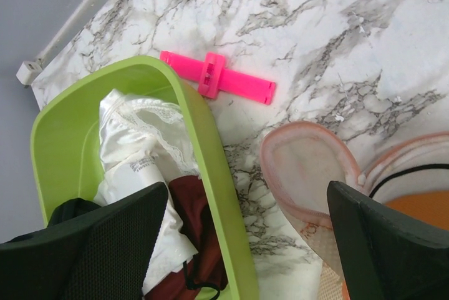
Q1. Would swinging the camera right bring the white garment at pixel [146, 151] closer to the middle of the image?
A1. No

Q2. If the image gets a direction arrow showing which way the gripper must move to reach the pink clip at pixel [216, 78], does it point right or left?
A2. Left

Q3. Of the two upright gridlines in a rule-of-thirds overlay, which one, left or right, is more distant from the white garment at pixel [146, 151]?
A3. Right

